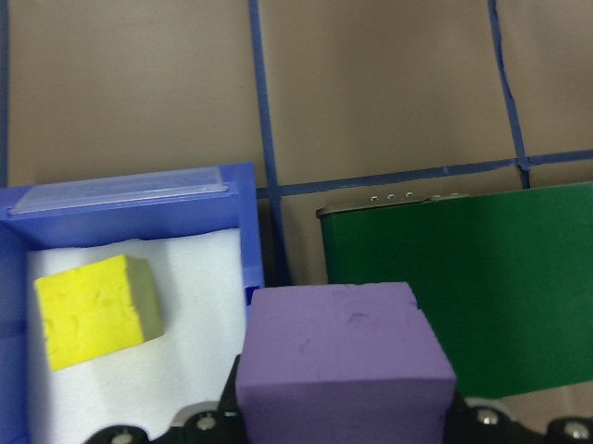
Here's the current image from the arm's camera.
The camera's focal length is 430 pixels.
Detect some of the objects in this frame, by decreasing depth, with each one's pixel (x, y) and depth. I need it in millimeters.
- blue plastic bin: [191, 211]; 332 mm
- green clipboard: [503, 282]; 319 mm
- yellow sponge block: [97, 309]; 276 mm

